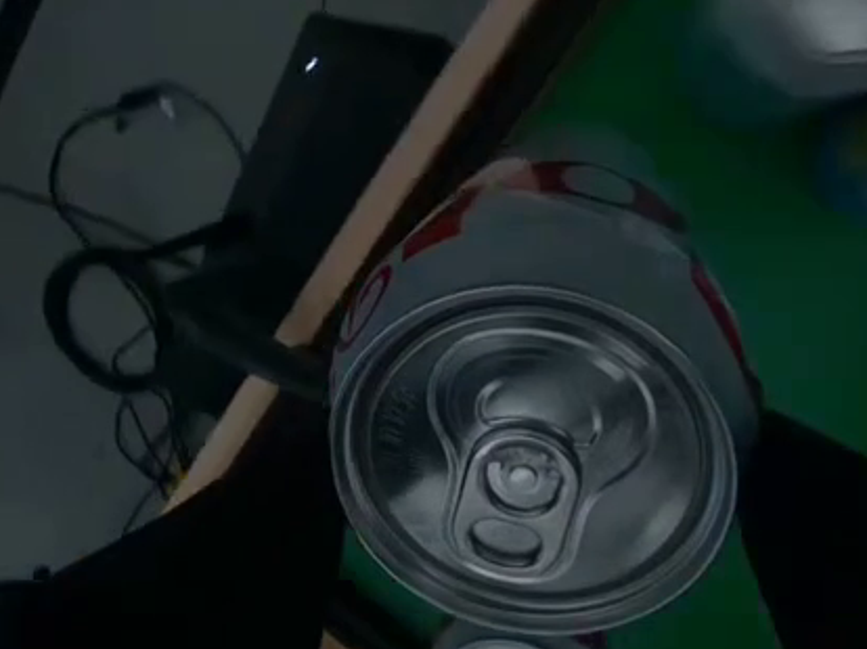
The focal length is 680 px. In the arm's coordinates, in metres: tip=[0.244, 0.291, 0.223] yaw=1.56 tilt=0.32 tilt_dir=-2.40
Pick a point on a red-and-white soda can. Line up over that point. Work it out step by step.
Red-and-white soda can: pixel (530, 457)
Where the gripper would land: (524, 446)
Offset right in the picture ~ 0.003 m
Offset up in the picture ~ 0.003 m
Picture right, in the arm's axes = (cos(yaw), sin(yaw)) = (cos(1.56), sin(1.56)) = (0.011, 1.000)
Picture up, in the arm's axes = (-sin(yaw), cos(yaw)) = (-1.000, 0.011)
Move = offset right * picture right + offset up * picture up = 0.003 * (0.011, 1.000) + 0.003 * (-1.000, 0.011) = (-0.003, 0.003) m
Target = tip + move = (0.244, 0.291) + (-0.003, 0.003) = (0.241, 0.294) m
Distance to move = sqrt((-0.003)**2 + 0.003**2) = 0.004 m
Lined up before the move (within 0.02 m)? 0.004 < 0.02, so yes
